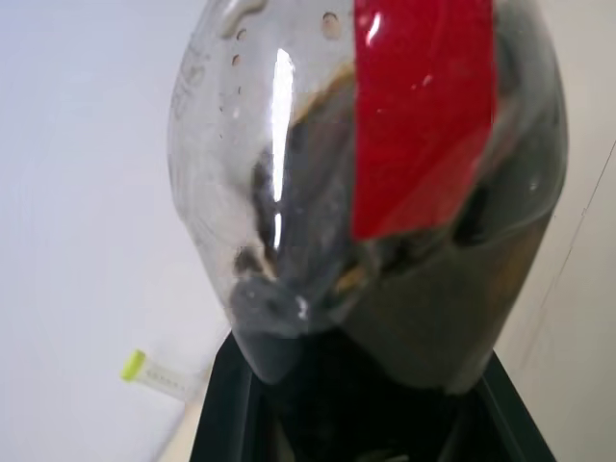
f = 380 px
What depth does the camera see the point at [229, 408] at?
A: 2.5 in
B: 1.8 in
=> A
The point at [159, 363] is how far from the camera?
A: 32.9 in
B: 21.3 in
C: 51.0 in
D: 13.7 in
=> B
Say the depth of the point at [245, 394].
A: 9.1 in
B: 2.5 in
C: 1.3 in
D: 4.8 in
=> B
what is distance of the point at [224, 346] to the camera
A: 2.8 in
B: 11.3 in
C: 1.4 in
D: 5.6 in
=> A
